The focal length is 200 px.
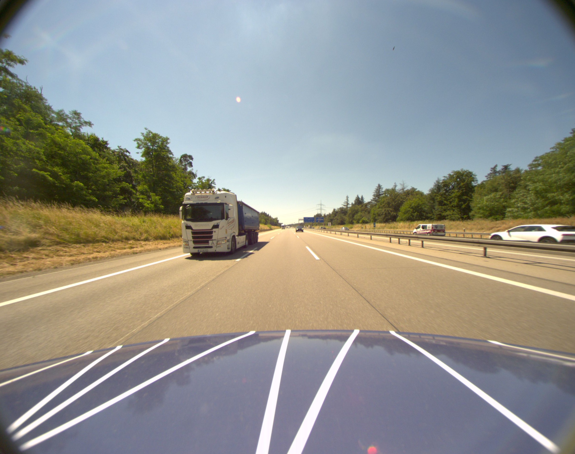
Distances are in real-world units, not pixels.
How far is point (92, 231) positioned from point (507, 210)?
67.2 metres

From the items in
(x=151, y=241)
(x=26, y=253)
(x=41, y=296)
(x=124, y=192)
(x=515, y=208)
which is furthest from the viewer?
(x=515, y=208)

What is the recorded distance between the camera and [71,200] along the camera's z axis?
62.9 feet

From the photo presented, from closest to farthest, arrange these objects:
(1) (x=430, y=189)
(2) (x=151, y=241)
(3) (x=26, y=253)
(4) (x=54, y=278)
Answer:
(4) (x=54, y=278) → (3) (x=26, y=253) → (2) (x=151, y=241) → (1) (x=430, y=189)

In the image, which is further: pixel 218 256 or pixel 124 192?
pixel 124 192

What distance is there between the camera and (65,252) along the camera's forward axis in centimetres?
1054

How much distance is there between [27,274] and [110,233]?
6970 mm

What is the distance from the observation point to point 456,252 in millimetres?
11526

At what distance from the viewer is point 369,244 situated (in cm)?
1685

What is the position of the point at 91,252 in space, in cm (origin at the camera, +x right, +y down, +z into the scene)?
(-1141, 136, 1168)

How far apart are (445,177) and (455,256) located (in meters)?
71.4

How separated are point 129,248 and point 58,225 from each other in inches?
142

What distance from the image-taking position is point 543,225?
2397cm

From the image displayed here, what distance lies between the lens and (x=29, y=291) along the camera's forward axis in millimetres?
6013

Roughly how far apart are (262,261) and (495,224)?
37.6m

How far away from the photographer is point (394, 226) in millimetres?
56360

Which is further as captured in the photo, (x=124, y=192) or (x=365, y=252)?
(x=124, y=192)

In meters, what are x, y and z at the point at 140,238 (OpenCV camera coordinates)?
(-12.07, 0.75, 16.41)

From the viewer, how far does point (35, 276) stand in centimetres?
782

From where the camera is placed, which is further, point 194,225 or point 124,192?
point 124,192

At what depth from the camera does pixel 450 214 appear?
5591cm

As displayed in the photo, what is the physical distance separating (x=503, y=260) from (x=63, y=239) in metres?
21.8

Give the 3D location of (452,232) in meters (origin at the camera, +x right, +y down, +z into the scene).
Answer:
(20.75, 0.44, 25.56)
